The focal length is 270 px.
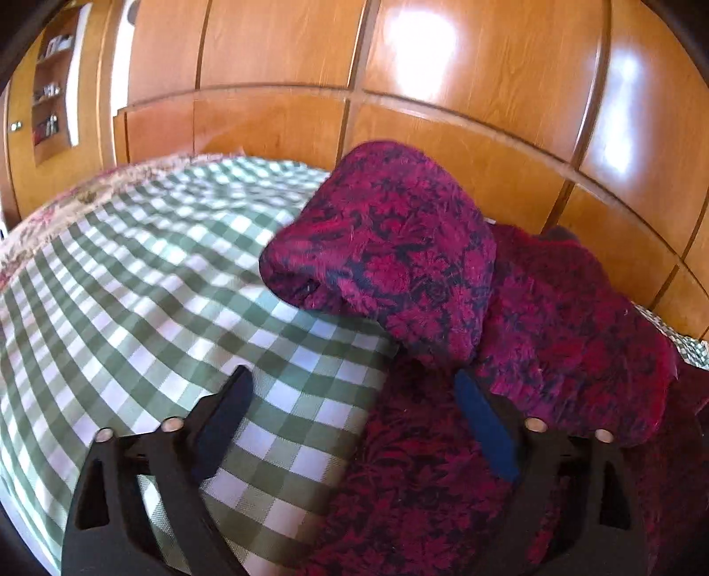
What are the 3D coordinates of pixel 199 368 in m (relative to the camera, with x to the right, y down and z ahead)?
(-0.085, 0.040, 0.128)

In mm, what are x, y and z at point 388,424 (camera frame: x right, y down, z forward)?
(15, 57, 111)

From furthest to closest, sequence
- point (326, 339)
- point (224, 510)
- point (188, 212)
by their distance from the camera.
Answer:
point (188, 212)
point (326, 339)
point (224, 510)

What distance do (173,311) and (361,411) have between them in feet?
0.444

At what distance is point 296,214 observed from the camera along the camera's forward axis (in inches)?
9.75

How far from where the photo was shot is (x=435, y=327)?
114mm

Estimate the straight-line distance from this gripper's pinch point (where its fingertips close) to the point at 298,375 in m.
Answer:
0.035

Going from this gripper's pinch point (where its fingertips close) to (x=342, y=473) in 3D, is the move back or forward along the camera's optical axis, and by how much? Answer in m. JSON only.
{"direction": "back", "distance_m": 0.024}

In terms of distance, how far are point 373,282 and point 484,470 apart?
0.096 metres

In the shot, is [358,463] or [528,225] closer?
[358,463]

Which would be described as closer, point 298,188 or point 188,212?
point 188,212

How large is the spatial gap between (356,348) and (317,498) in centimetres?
9.3

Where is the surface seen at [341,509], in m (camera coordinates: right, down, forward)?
(-0.005, 0.084, 0.083)

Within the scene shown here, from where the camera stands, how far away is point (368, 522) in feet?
0.255

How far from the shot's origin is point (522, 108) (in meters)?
0.291

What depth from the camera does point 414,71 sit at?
0.316m

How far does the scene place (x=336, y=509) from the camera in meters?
0.084

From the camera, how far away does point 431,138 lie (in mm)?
379

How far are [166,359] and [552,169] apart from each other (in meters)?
0.540

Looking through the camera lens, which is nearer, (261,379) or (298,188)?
(261,379)

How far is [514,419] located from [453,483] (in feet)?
0.135

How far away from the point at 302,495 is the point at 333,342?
0.308 feet

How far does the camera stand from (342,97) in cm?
37.6

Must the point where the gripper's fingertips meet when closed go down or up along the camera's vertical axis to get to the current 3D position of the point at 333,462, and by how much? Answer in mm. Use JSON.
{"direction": "down", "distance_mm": 43}

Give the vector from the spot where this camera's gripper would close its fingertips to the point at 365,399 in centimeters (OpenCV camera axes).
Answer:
(0.6, 2.1, 0.9)

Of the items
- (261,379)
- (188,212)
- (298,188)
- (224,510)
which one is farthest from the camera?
(298,188)

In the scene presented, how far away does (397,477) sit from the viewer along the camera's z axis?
9.2 cm
